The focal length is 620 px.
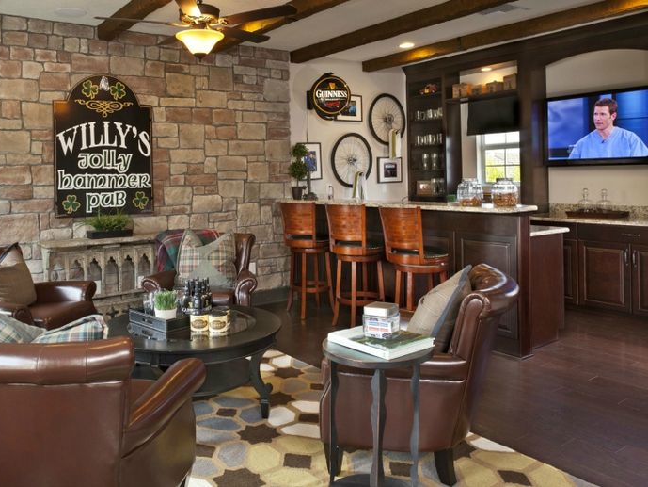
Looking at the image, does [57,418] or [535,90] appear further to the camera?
[535,90]

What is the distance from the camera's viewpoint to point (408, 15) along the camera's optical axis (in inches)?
224

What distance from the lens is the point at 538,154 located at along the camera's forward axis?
6.91 metres

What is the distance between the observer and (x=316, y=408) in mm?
3705

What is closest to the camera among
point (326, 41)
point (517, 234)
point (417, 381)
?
point (417, 381)

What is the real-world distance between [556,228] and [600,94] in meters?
2.17

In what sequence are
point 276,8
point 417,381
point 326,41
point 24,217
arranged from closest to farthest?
point 417,381, point 276,8, point 24,217, point 326,41

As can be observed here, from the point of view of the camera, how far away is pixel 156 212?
20.6 ft

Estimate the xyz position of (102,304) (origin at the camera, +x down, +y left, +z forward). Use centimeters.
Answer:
(57, 208, 582)

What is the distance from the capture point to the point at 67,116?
5692 millimetres

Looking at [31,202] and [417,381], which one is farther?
[31,202]

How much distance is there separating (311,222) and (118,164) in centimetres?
195

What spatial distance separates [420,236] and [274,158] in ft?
8.73

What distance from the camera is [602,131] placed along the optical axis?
6368 mm

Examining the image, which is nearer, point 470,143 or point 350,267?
point 350,267

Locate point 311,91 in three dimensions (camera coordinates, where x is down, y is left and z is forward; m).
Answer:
(-1.73, 0.14, 7.11)

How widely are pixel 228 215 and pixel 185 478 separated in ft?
14.6

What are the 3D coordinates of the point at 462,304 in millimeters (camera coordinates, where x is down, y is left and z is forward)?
(252, -570, 2579)

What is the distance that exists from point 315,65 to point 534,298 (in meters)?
3.94

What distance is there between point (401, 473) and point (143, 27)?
4.78 m

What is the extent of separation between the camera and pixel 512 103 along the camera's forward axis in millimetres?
7146

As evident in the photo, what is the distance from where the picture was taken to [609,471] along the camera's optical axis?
9.39ft

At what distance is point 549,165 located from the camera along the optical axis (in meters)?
6.90
